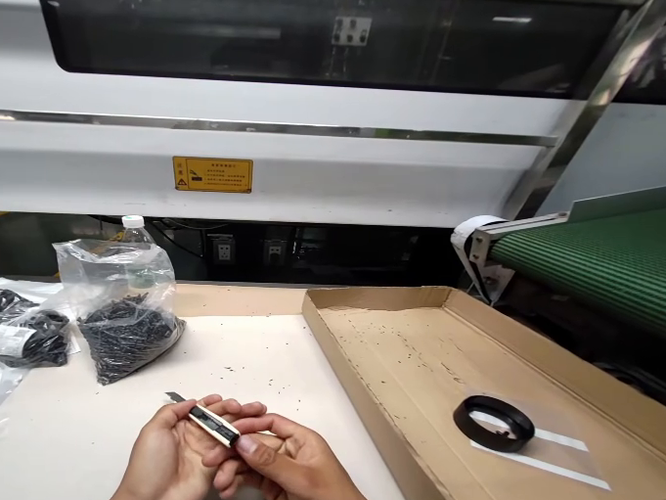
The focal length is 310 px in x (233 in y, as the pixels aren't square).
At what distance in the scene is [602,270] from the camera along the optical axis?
0.426m

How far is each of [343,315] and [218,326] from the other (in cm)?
24.2

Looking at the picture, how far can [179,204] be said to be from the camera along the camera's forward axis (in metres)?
0.599

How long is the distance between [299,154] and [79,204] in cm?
47.6

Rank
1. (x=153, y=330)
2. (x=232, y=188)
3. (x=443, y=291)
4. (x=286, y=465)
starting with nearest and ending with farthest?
1. (x=286, y=465)
2. (x=153, y=330)
3. (x=232, y=188)
4. (x=443, y=291)

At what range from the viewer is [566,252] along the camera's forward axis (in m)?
0.474

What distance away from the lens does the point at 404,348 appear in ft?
1.748

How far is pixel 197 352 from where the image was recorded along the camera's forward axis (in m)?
0.424

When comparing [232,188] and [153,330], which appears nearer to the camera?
[153,330]

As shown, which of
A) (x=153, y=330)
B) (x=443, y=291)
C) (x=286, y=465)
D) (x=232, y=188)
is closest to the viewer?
(x=286, y=465)

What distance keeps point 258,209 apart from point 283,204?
0.054m

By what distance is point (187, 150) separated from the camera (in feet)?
1.799

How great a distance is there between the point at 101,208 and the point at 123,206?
4.9cm

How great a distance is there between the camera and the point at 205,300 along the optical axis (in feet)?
1.951

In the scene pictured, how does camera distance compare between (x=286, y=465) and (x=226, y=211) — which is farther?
(x=226, y=211)

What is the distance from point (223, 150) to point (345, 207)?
10.81 inches

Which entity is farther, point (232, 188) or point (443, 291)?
point (443, 291)

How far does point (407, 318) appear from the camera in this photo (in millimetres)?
634

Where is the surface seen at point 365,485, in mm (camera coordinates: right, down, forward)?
(35, 301, 275)

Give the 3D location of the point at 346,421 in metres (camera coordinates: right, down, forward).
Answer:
(0.019, 0.269, 0.348)

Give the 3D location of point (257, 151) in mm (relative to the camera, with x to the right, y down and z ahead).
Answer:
(-137, -232, 570)

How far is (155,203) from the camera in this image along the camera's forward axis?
588mm

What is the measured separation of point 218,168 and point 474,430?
651 mm
